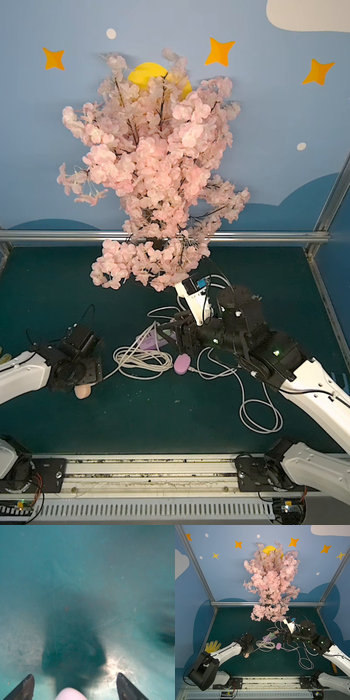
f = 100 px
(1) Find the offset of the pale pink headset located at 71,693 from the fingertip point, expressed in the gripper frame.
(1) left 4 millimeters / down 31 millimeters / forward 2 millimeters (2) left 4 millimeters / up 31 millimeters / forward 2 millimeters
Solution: 1
